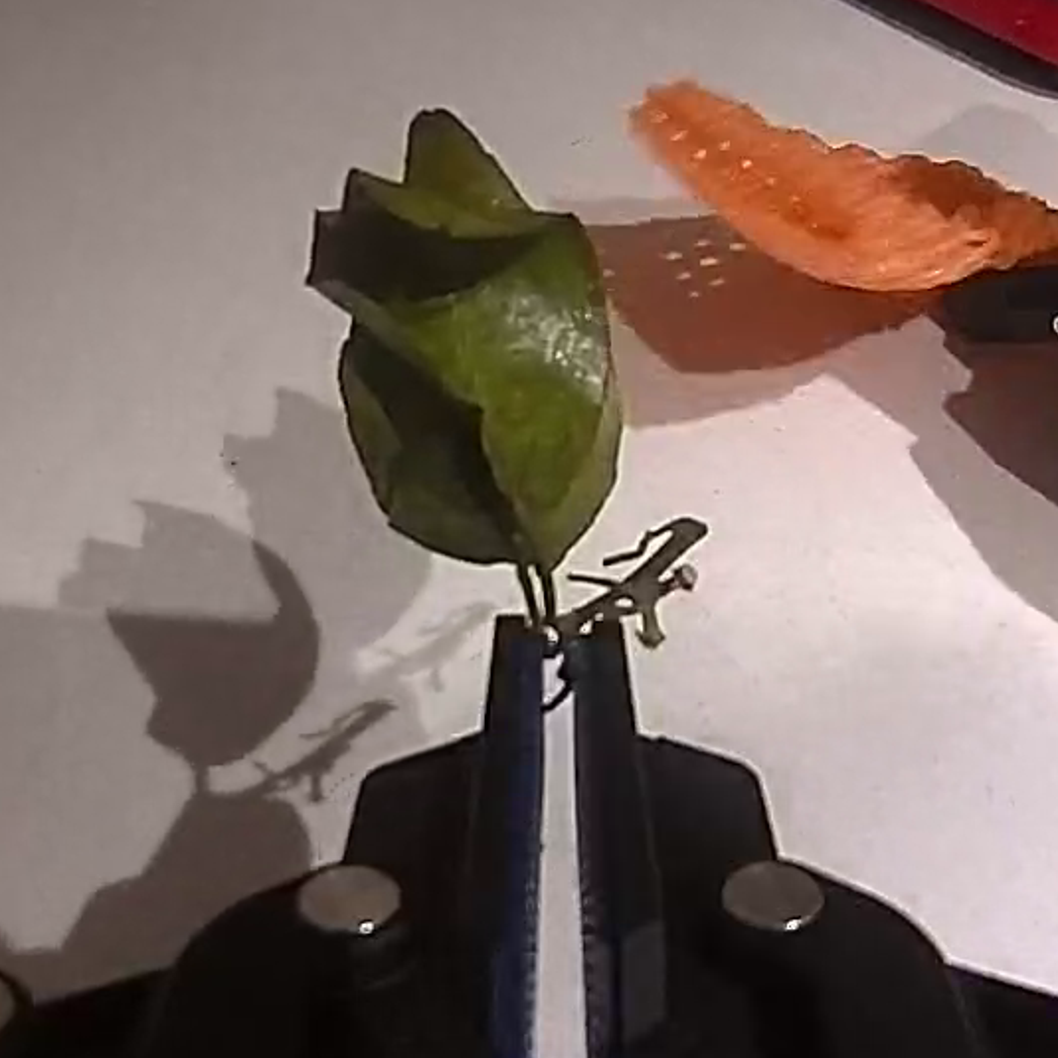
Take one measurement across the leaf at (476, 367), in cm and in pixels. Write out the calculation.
Real size ~ 3.3 cm
Edges: (343, 403), (612, 331)
Apparent size = sqrt((612 - 343)**2 + (403 - 331)**2) = 278 px
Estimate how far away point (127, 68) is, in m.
0.33
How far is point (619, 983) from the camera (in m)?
0.07
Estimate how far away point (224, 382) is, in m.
0.26
